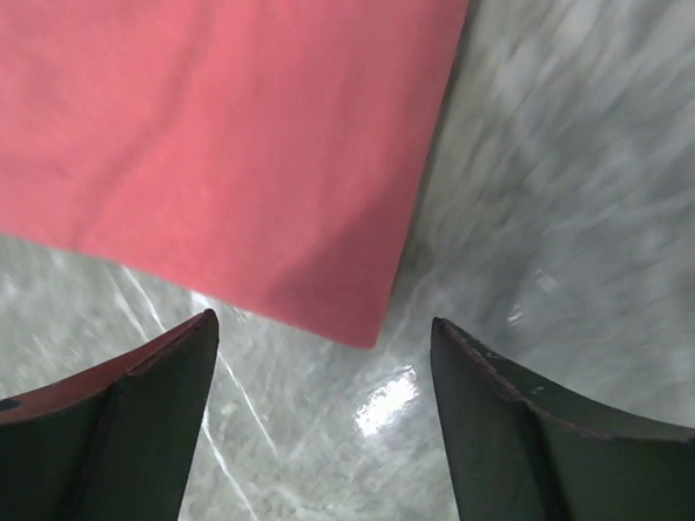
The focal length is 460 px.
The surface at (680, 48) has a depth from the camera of 154 mm.
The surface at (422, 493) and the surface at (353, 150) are 152 mm apart.
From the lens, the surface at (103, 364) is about 99 mm away.
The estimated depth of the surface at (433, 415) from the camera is 195 mm.
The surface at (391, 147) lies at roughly 178 mm from the camera.
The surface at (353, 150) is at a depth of 182 mm.
